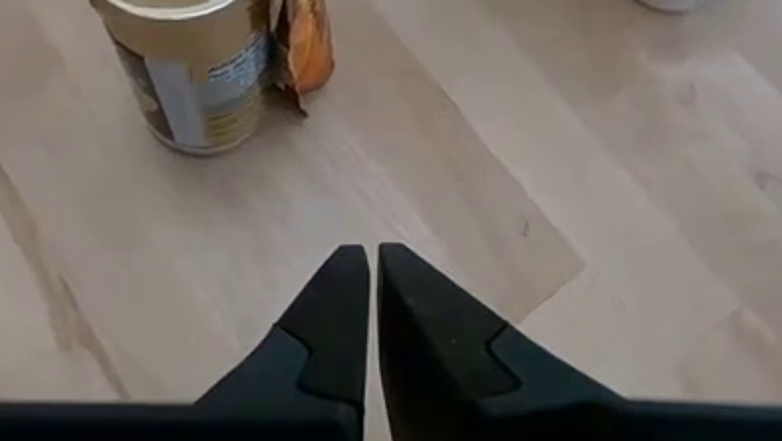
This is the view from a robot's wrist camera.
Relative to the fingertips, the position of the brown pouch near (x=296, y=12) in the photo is higher.
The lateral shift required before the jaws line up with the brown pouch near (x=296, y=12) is 14 millimetres to the left.
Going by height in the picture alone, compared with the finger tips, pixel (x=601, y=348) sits lower.
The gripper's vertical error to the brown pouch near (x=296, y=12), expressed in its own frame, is 24 millimetres up.
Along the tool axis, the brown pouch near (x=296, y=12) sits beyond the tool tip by 132 millimetres.
